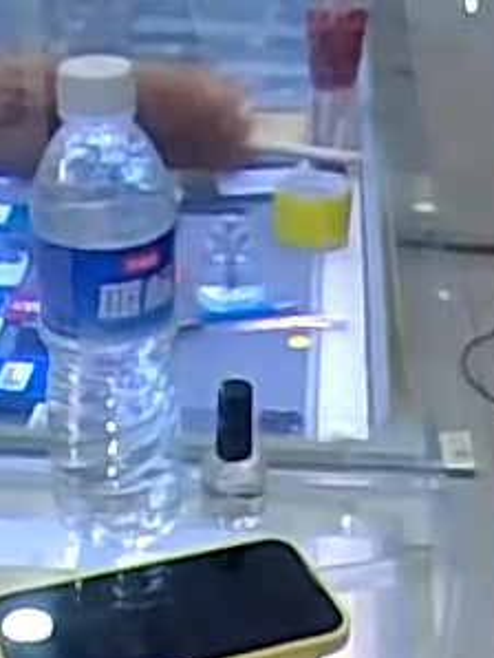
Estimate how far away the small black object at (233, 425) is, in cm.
63.4
